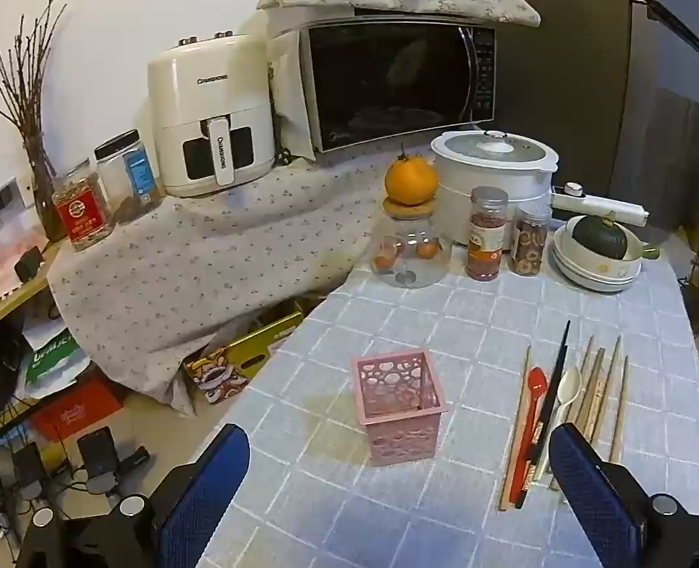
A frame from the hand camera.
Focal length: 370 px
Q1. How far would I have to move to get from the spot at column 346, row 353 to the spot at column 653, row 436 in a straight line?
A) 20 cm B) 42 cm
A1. B

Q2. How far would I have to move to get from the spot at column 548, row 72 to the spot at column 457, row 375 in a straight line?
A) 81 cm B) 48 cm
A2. A

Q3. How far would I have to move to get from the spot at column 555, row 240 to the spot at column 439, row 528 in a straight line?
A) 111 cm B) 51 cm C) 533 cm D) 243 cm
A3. B

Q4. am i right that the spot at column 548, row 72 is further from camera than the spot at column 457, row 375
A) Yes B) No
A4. A

